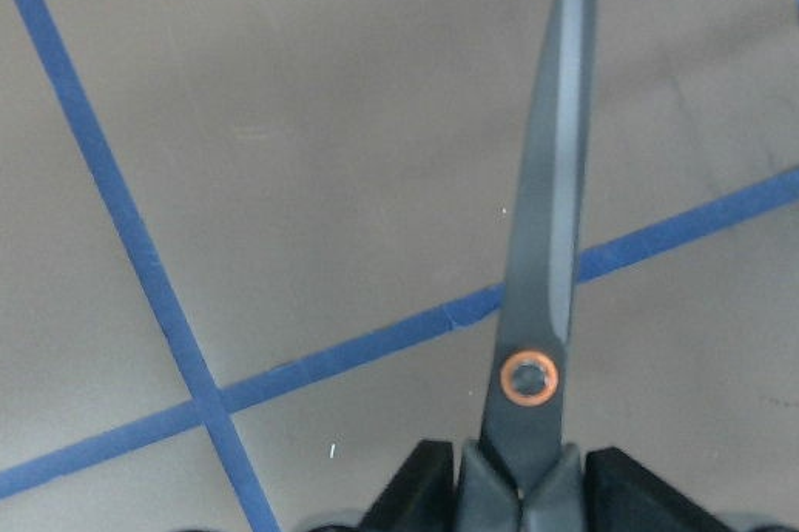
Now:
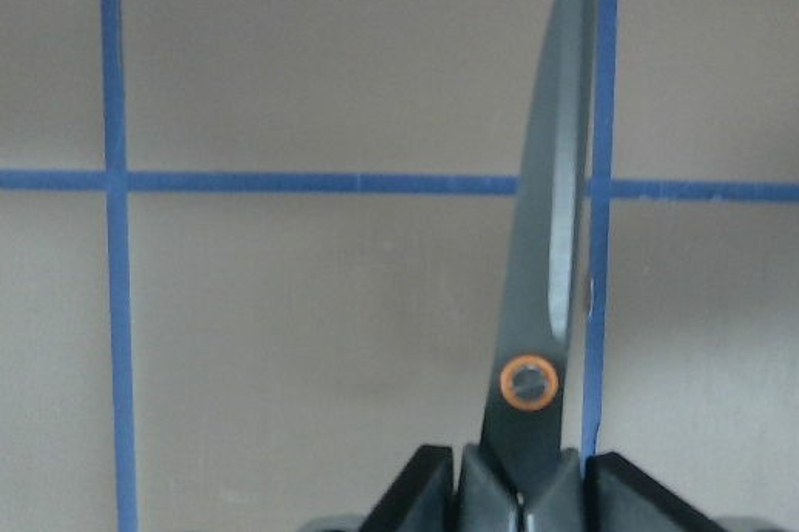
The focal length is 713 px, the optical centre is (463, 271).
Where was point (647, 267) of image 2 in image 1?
out of view
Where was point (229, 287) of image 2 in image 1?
out of view
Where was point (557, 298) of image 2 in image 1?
moved
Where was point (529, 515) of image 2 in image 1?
moved
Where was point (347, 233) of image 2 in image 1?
out of view
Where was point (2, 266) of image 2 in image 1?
out of view
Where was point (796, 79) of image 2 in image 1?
out of view
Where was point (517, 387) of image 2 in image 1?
moved
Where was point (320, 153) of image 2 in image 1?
out of view
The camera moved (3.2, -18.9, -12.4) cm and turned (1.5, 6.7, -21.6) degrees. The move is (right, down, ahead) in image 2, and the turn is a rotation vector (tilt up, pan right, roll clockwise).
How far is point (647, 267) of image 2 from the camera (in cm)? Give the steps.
Same point in image 1: out of view, so can't triangulate
Depth by eye: about 36.4 cm
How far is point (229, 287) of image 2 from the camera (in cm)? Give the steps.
Same point in image 1: out of view, so can't triangulate
Depth by eye: about 35.7 cm
